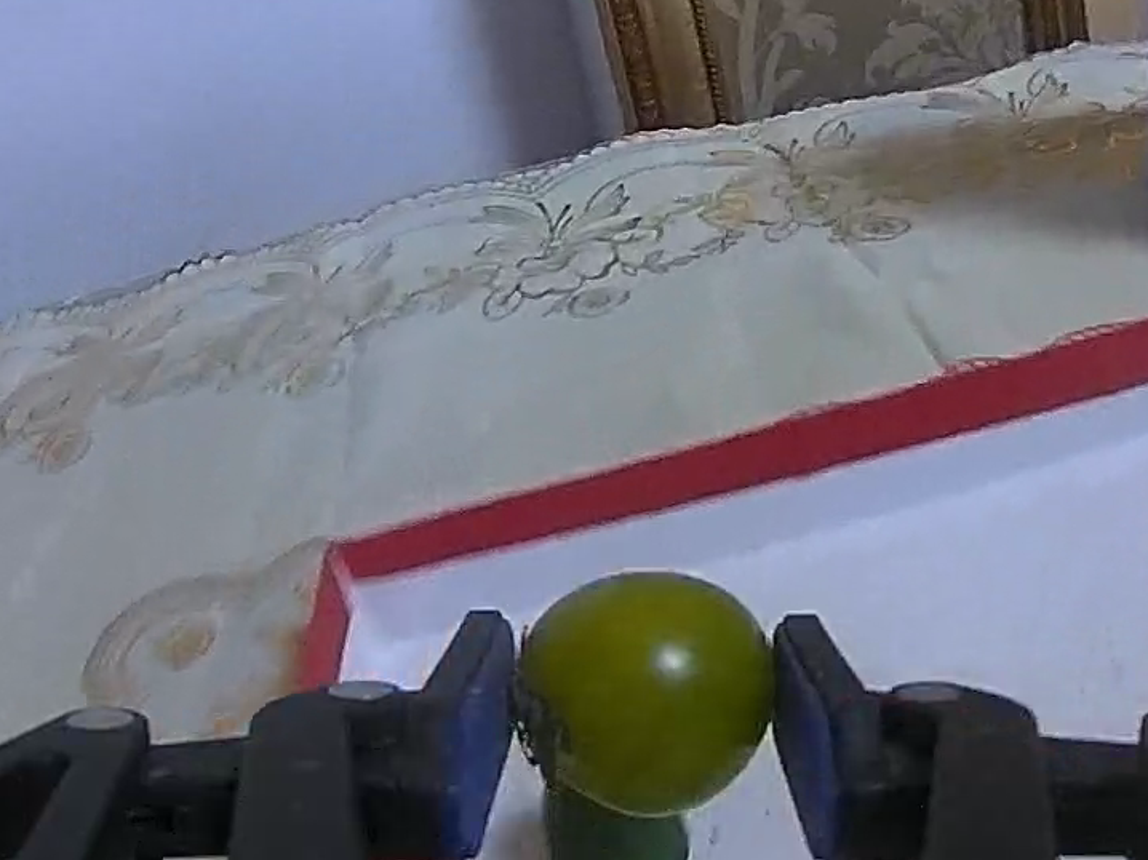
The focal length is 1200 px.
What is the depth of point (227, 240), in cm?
90.8
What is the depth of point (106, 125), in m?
0.846
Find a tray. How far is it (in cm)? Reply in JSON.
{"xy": [1105, 533], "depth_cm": 29.3}
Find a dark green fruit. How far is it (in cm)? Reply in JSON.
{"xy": [643, 676], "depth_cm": 13.6}
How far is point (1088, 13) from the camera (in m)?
0.987
